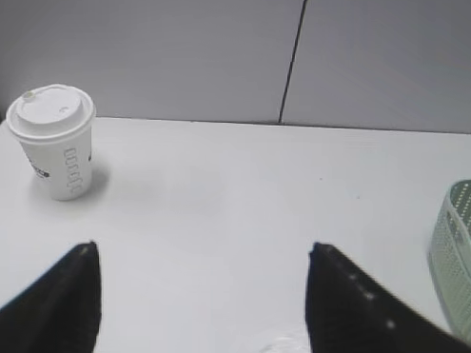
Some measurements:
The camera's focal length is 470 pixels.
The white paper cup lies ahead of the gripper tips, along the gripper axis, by 35.2 cm.
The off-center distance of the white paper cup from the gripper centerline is 15.1 cm to the left.
